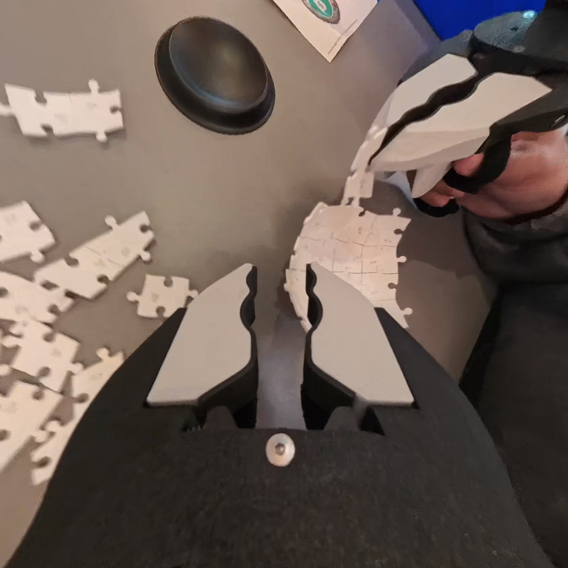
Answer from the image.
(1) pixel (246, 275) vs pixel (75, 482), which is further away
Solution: pixel (246, 275)
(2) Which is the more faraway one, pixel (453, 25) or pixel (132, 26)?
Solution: pixel (453, 25)
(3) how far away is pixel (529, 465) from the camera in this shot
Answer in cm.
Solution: about 17.5 centimeters
